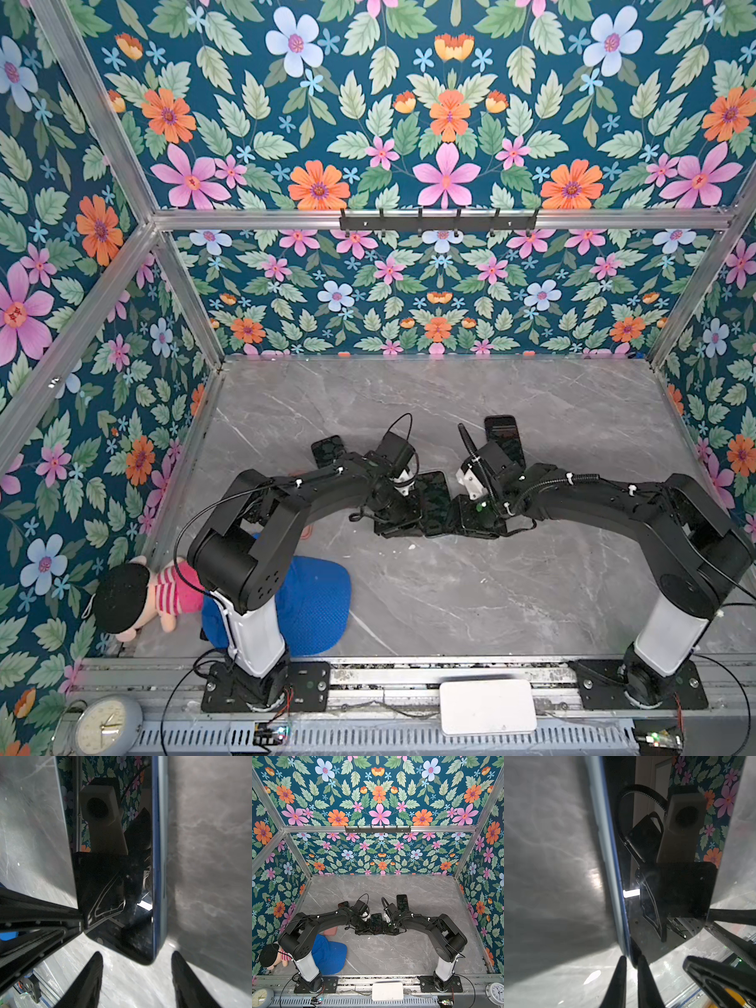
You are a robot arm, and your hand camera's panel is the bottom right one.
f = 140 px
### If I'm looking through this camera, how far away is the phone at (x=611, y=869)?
6.9 centimetres

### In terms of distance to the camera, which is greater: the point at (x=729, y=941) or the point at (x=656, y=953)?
The point at (x=729, y=941)

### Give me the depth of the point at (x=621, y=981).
6.9 centimetres

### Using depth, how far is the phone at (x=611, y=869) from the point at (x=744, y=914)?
11.7 centimetres

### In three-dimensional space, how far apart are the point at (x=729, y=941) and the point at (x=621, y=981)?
11.3 centimetres

